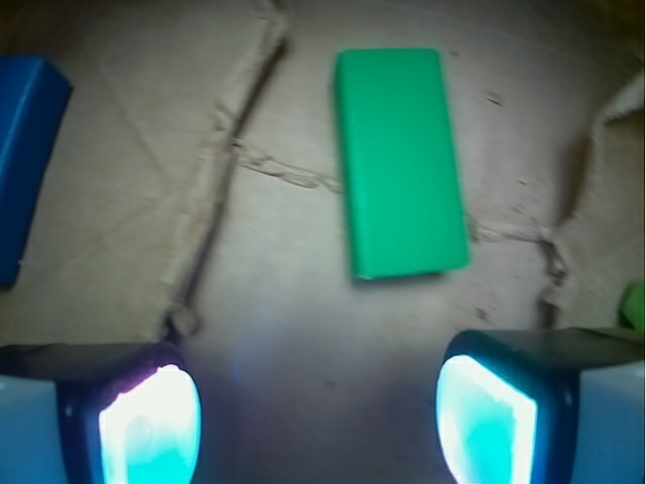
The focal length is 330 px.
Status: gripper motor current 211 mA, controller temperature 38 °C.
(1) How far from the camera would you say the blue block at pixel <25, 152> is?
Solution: approximately 0.084 metres
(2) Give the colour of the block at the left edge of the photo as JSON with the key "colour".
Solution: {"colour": "blue"}
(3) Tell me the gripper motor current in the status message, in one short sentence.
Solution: The gripper motor current is 211 mA.
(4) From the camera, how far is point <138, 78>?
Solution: approximately 0.094 metres
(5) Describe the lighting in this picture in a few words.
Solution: Dim, with bright glowing gripper tips
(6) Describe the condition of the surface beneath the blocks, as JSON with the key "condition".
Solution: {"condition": "creased and torn"}
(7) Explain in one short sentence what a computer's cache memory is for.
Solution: Cache memory keeps frequently used data close to the processor so it can be reached quickly.
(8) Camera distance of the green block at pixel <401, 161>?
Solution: approximately 0.083 metres
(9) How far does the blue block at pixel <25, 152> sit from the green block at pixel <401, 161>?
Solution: approximately 0.100 metres
